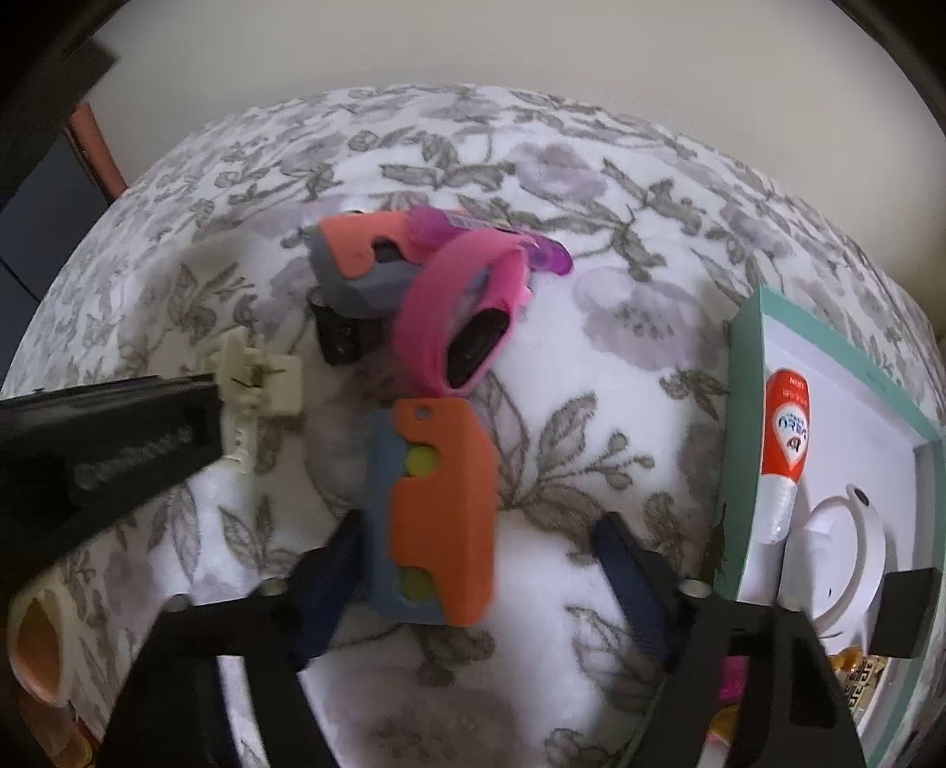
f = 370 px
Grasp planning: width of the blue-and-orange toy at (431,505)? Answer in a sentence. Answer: I'd estimate 1.6 inches.
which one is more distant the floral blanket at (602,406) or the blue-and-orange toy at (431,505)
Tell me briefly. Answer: Probably the floral blanket.
